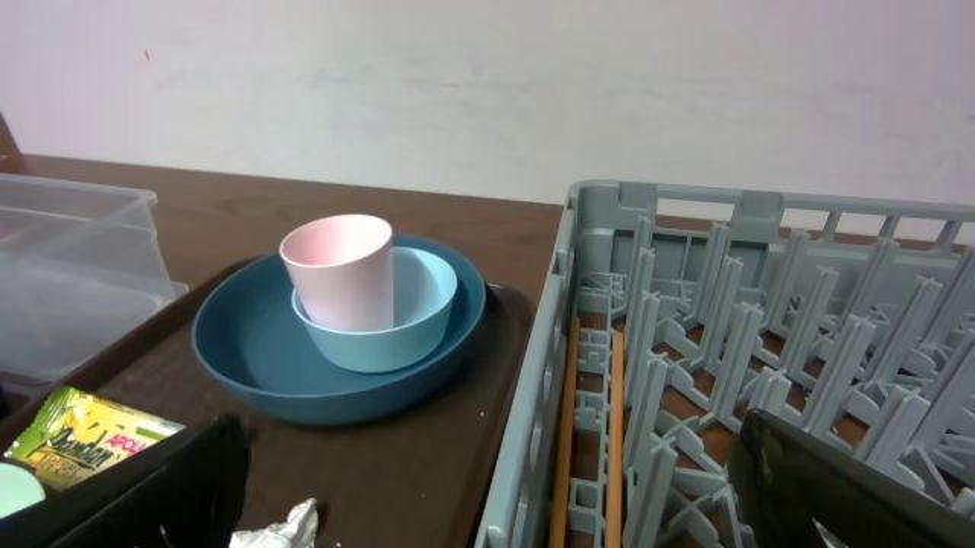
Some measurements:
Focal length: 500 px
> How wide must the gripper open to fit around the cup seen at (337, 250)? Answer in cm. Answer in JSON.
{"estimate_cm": 6.5}
